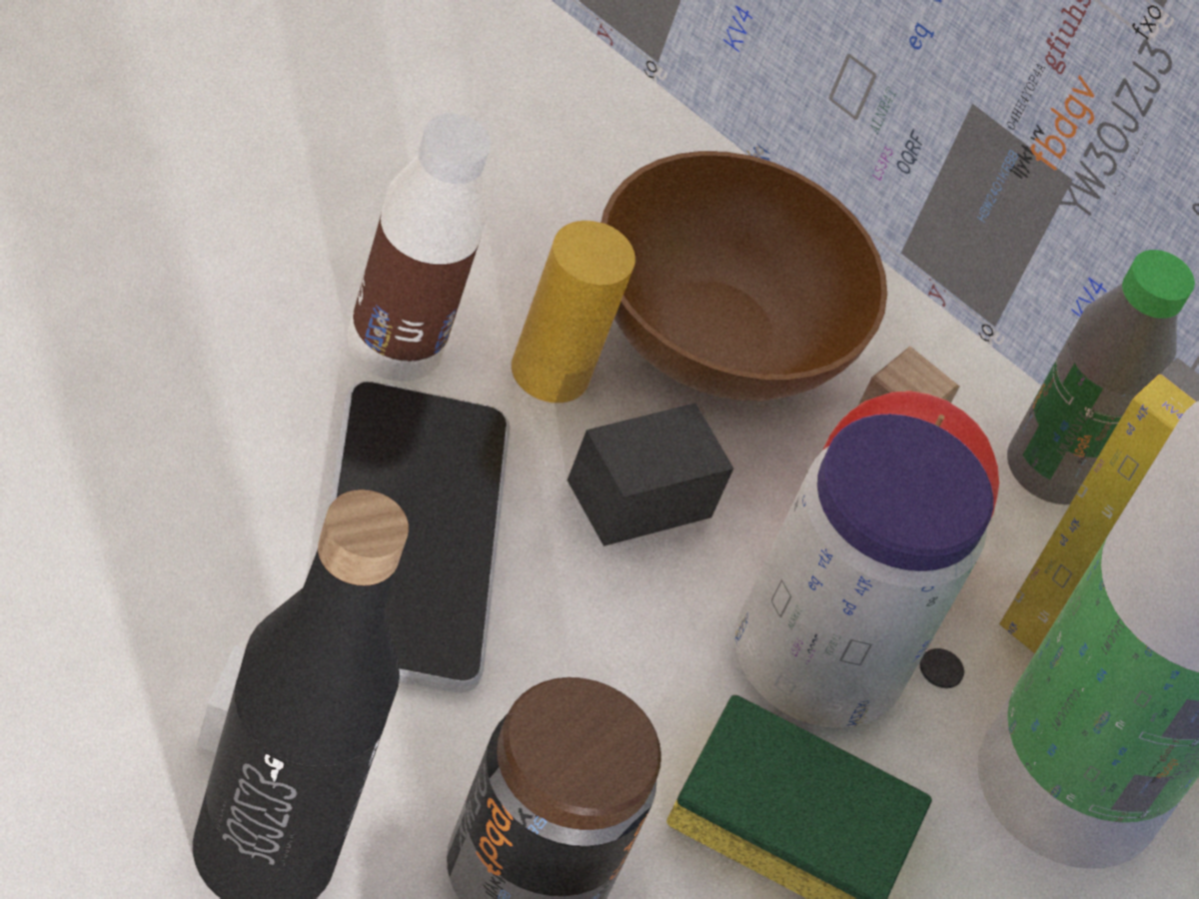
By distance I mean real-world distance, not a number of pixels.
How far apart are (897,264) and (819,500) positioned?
67.5cm

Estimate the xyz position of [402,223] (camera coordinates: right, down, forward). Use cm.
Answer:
(-8.7, -10.0, 141.5)

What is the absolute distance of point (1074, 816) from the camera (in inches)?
54.57

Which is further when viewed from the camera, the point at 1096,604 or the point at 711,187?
the point at 711,187

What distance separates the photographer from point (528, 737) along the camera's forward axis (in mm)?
1259

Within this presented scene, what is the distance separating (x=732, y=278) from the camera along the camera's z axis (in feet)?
5.17

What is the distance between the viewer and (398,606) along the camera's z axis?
1.40m

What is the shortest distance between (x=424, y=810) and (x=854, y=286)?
14.47 inches

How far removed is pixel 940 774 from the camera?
142.7 centimetres

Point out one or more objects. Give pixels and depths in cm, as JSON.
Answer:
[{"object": "block", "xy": [649, 473], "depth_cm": 144.2}, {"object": "sponge", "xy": [798, 807], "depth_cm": 136.8}]

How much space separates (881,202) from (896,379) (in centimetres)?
47.3

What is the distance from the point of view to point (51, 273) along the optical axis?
1.48 meters

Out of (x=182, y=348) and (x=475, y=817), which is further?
(x=182, y=348)

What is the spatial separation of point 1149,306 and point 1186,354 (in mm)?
450

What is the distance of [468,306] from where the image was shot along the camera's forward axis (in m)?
1.53

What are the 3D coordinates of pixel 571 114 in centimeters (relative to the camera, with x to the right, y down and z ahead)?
(-1.4, -17.1, 162.5)

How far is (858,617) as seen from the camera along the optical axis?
4.452 ft
